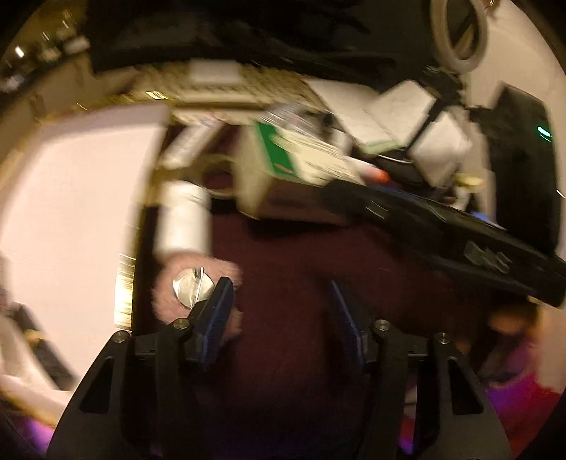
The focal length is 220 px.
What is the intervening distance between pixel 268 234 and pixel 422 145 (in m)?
0.318

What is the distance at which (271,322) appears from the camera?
0.135 m

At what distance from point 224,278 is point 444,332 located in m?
0.219

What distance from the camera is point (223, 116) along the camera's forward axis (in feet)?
0.815

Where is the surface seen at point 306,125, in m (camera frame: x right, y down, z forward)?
(0.027, -0.111, 0.208)

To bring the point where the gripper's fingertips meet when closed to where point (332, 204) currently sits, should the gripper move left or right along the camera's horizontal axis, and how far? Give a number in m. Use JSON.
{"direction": "right", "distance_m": 0.026}

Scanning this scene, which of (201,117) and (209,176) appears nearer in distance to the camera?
(209,176)

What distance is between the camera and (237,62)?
26.7 centimetres

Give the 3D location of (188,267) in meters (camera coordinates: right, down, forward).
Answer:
(-0.052, 0.020, 0.114)

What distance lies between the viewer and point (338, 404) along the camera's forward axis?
0.110 meters

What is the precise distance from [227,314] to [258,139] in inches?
4.39

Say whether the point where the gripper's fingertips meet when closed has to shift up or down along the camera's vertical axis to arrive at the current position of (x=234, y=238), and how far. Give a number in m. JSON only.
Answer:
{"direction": "up", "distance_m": 0.030}

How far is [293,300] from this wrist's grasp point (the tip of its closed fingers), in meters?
0.024

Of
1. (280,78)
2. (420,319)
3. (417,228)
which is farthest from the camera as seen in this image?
(280,78)

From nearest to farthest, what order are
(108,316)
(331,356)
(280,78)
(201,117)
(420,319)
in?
1. (108,316)
2. (331,356)
3. (420,319)
4. (201,117)
5. (280,78)

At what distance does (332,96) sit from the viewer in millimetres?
290

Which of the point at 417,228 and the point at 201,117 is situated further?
the point at 201,117

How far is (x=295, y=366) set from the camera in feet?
0.400

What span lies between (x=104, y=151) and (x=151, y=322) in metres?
0.196

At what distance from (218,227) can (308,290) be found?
0.273ft

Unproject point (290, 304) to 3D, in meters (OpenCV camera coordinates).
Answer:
(0.007, 0.051, 0.146)

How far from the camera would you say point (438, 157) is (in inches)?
11.53

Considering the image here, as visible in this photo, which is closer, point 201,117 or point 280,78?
point 201,117

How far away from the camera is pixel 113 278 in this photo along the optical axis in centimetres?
11.5

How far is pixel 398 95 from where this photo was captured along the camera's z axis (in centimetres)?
30.2

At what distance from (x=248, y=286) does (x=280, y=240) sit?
4.7 centimetres

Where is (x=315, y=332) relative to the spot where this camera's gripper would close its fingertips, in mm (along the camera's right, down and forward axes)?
(24, 35, 8)
